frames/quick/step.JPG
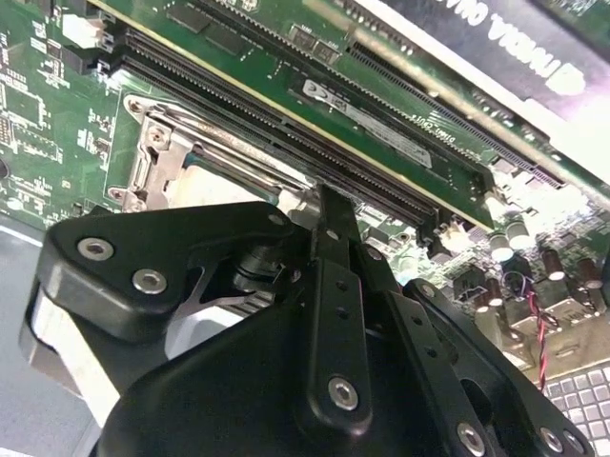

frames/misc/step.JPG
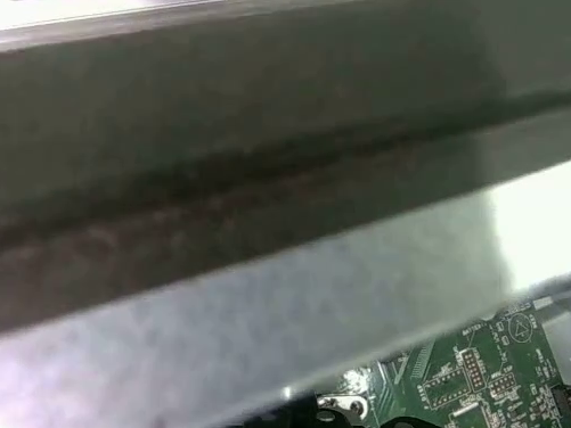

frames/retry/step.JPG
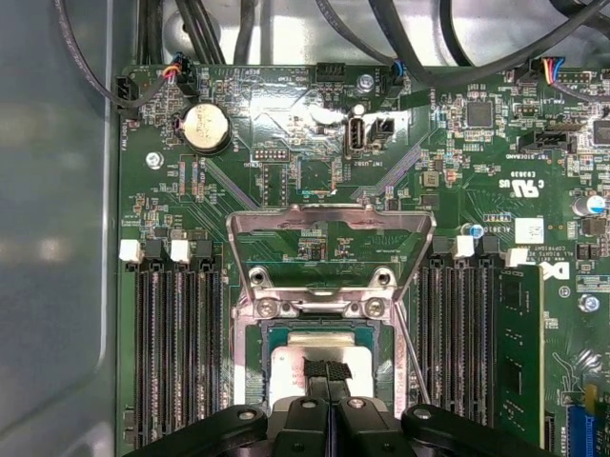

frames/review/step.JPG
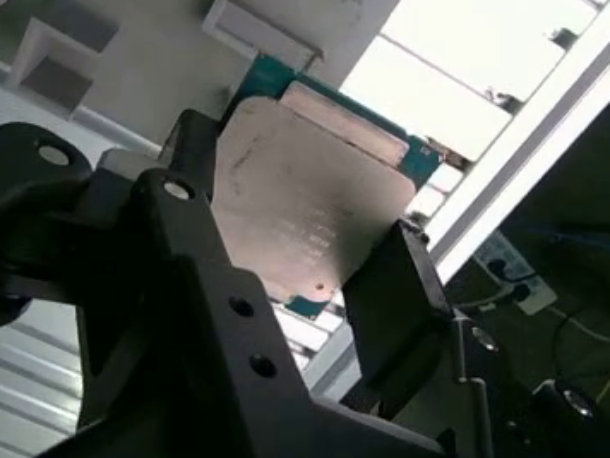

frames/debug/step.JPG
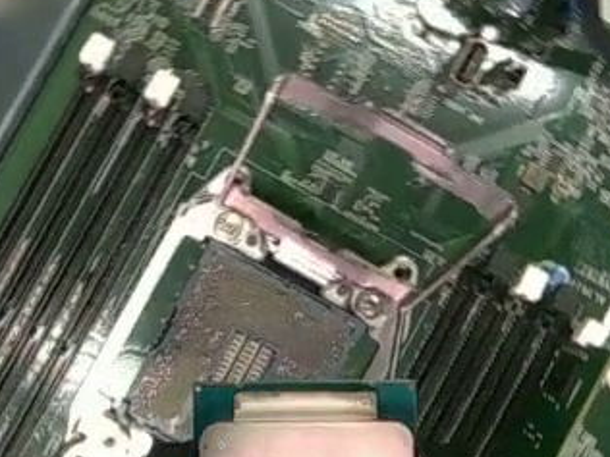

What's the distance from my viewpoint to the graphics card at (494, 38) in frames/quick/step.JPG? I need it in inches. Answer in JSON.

{"estimate_in": 1.9}

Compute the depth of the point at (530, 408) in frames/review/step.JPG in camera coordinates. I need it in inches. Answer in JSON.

{"estimate_in": 4.2}

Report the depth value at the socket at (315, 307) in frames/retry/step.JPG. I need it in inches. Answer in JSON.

{"estimate_in": 6.4}

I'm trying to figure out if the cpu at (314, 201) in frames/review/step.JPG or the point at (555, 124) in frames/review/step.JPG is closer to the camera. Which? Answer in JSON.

{"estimate": "cpu at (314, 201) in frames/review/step.JPG"}

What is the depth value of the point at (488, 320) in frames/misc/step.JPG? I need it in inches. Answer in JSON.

{"estimate_in": 7.9}

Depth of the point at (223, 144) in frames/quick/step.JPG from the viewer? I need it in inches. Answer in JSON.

{"estimate_in": 6.1}

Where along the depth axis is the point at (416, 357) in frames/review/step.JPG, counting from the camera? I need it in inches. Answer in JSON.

{"estimate_in": 5.1}

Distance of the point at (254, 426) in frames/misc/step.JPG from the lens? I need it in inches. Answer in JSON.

{"estimate_in": 4.1}

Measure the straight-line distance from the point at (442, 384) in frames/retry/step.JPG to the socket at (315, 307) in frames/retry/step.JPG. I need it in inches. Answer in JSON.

{"estimate_in": 2.6}

